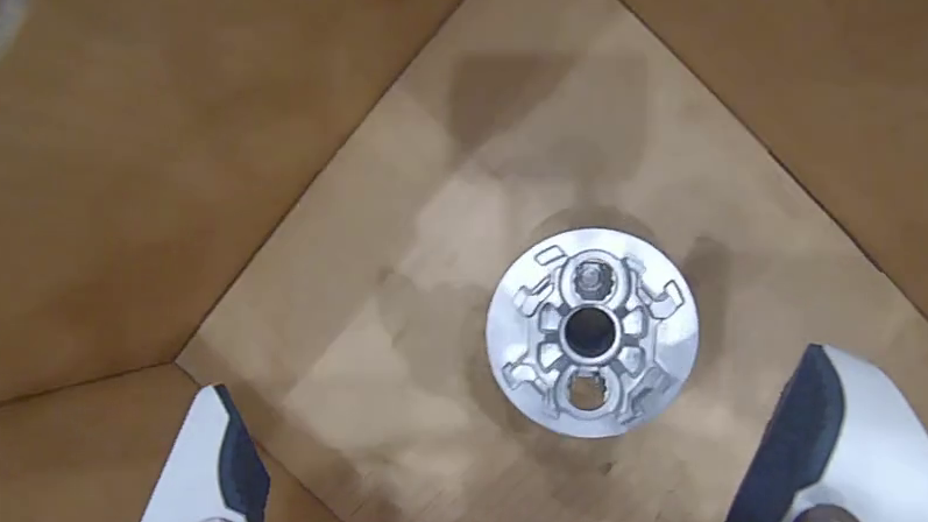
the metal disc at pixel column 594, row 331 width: 6 cm
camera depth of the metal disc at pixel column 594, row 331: 16 cm
